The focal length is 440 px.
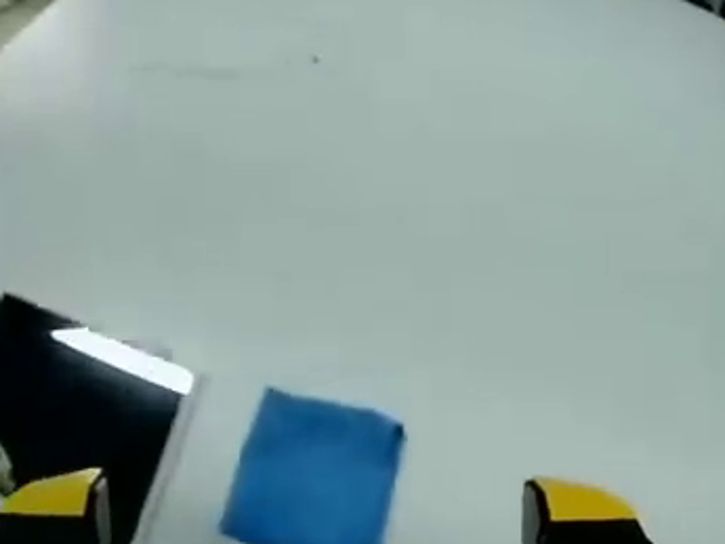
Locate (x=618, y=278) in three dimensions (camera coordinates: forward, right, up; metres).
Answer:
(0.320, 0.210, -0.004)

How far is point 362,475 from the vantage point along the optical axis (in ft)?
0.80

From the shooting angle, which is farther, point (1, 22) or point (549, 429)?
point (1, 22)

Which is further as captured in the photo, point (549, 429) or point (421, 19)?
point (421, 19)

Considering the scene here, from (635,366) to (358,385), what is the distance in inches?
8.26

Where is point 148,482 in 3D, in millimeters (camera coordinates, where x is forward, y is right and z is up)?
(241, -136, -138)

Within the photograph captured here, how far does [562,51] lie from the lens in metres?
0.48

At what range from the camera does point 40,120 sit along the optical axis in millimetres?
446

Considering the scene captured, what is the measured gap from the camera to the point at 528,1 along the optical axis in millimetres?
549

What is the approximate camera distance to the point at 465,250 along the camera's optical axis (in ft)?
1.09

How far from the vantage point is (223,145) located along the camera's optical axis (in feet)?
1.29

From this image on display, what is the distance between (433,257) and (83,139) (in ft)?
1.32

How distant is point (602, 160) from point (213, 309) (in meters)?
0.38

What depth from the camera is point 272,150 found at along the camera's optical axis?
0.39 metres

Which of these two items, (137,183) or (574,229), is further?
(137,183)

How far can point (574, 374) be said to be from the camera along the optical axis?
11.12 inches

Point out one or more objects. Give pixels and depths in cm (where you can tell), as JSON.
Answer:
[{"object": "cloth", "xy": [316, 479], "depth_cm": 24.3}, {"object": "mirror", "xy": [64, 400]}]

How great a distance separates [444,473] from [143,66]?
0.56 meters
